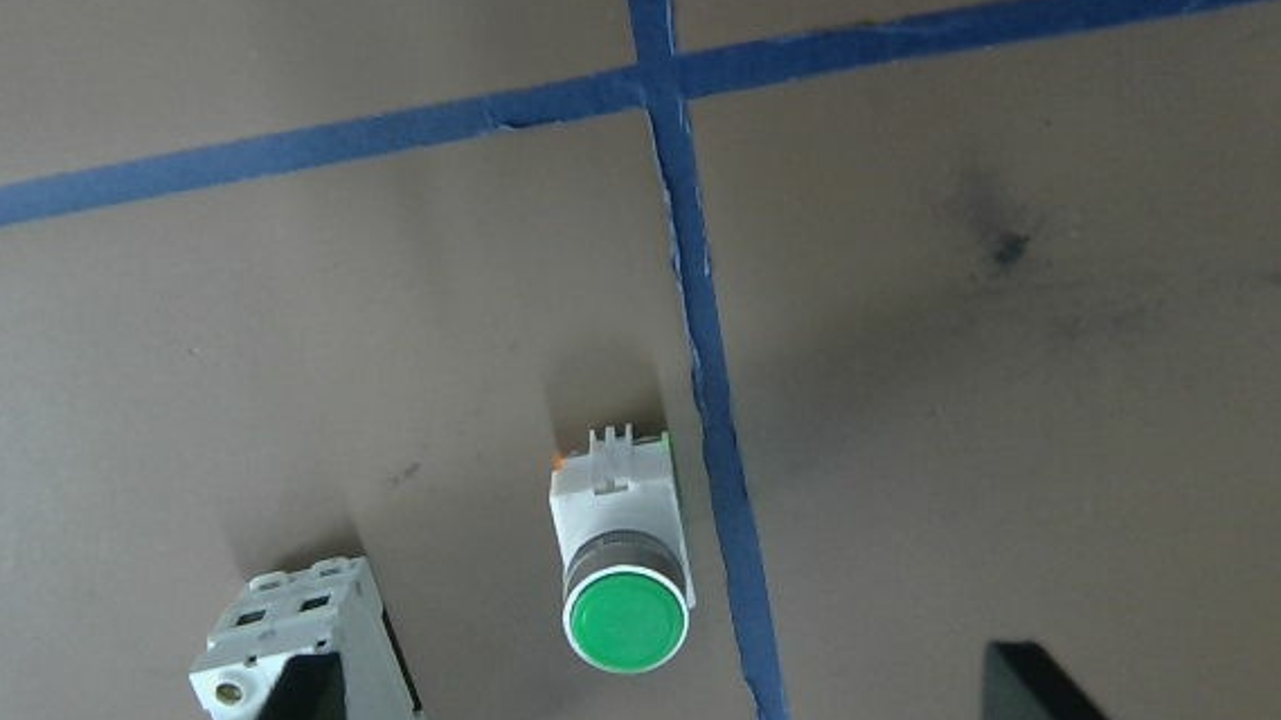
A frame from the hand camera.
**Question:** Which of these two is further from the camera: the button, the grey-white circuit breaker?
**Answer:** The button.

**Question:** Does the button measure less than 7.2 centimeters from side to side?
**Answer:** Yes.

